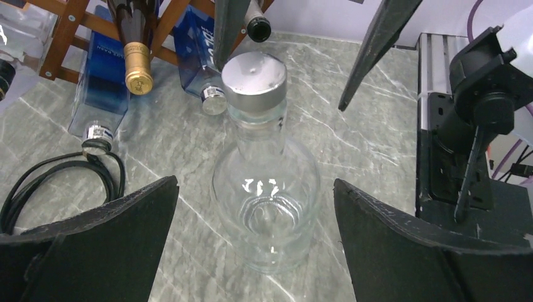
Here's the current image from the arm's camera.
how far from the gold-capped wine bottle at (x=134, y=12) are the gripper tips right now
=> 0.341 m
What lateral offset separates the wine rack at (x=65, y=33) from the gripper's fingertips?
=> 0.276 m to the left
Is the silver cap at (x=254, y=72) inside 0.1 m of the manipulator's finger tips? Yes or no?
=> yes
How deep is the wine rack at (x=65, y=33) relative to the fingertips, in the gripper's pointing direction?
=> 0.282 m
